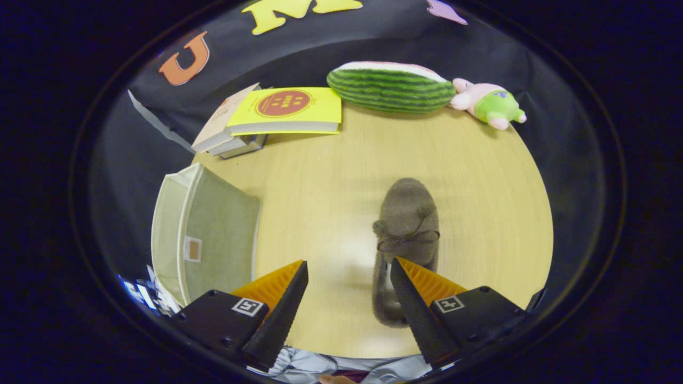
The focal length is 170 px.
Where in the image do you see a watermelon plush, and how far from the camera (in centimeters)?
(389,88), 27.4 centimeters

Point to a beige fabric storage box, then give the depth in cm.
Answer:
[213,234], 19.7 cm

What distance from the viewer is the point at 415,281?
0.099m

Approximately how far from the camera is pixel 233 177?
370mm

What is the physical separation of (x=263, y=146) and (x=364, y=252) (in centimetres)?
37.8

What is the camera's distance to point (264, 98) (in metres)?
0.346

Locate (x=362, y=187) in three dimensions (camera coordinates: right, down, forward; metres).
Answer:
(0.028, -0.013, 0.296)

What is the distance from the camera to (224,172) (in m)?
0.389

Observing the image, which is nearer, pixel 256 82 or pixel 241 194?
pixel 241 194

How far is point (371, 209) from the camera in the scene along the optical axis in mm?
275

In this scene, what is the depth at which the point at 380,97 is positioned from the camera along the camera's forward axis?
0.305 m

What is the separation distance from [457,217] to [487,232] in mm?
75

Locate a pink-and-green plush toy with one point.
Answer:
[487,104]

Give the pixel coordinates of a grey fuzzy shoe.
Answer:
(406,213)

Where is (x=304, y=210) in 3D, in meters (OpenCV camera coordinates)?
(-0.074, 0.033, 0.297)

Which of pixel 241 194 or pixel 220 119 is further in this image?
pixel 220 119

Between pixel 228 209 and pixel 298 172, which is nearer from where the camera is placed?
pixel 228 209

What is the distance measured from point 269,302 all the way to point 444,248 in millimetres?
249

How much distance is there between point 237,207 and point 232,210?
15mm

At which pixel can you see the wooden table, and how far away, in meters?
[320, 202], 0.297 meters

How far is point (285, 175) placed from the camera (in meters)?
0.339

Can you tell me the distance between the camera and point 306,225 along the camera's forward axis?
28.4cm
